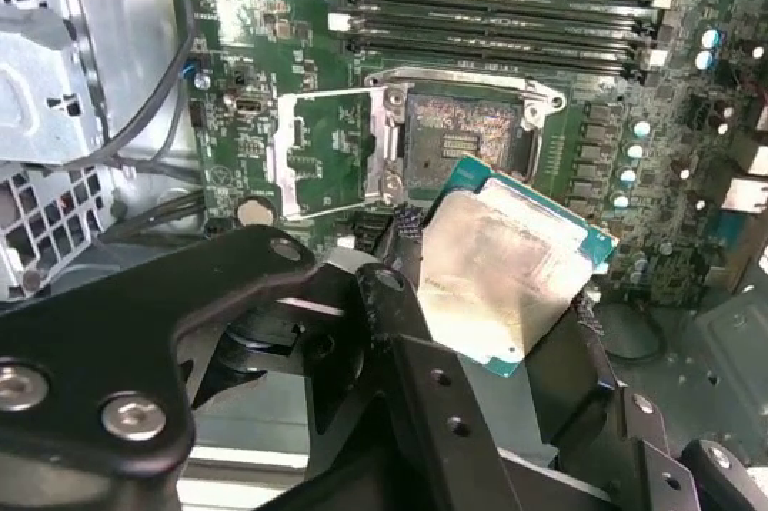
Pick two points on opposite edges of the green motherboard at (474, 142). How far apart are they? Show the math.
Real size ≈ 28.6 cm
Edges: (199, 142), (733, 142)
Size in pixels = 733 − 199 = 534 px
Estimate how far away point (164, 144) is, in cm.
32.0
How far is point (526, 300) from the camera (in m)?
0.146
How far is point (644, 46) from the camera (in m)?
0.266
